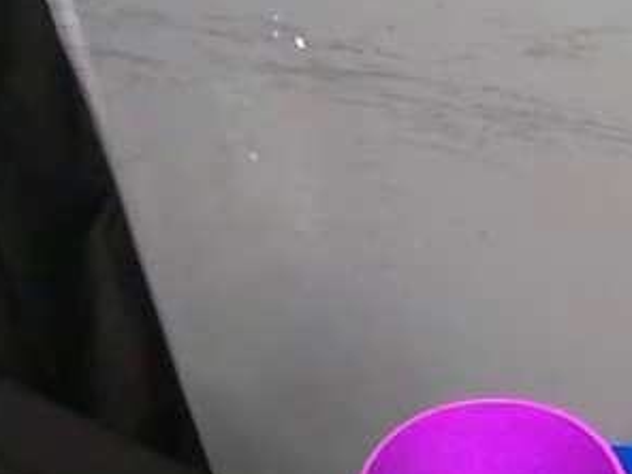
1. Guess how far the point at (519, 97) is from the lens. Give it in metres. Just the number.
0.563
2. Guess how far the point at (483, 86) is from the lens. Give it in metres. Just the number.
0.581
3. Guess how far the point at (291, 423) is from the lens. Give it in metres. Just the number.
0.959
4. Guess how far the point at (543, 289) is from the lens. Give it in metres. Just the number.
0.623
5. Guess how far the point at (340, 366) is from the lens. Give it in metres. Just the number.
0.845
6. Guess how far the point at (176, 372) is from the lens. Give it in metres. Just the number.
1.082
